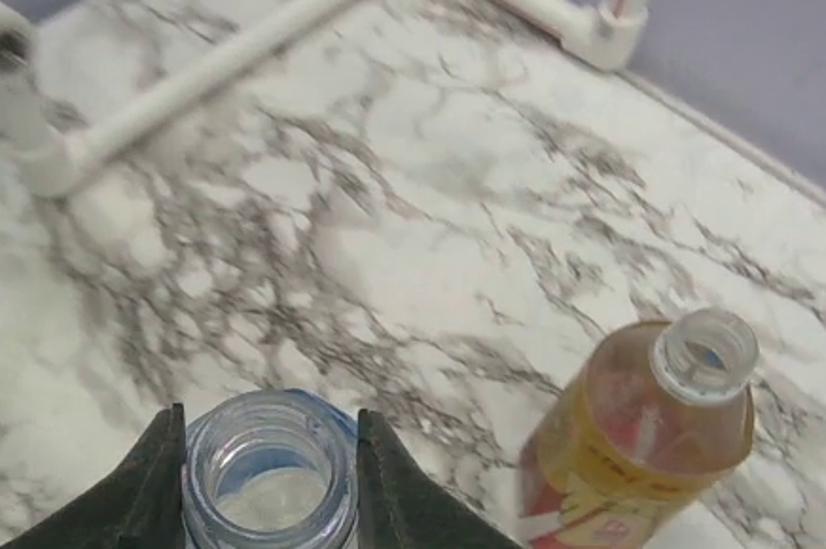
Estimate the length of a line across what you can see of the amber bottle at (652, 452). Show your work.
Real span ≈ 6.4 cm
Endpoints: (581, 370), (693, 500)
Apparent span = √((693 - 581)² + (500 - 370)²) = 172 px
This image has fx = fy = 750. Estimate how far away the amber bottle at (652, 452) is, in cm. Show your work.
Depth = focal length · real span / apparent span = 750 · 6.4 / 172 = 27.9 cm
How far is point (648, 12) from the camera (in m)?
0.517
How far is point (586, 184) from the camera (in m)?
0.505
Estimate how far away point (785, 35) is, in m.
0.457
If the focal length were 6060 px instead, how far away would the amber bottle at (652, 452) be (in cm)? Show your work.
Depth = focal length · real span / apparent span = 6060 · 6.4 / 172 = 225.5 cm
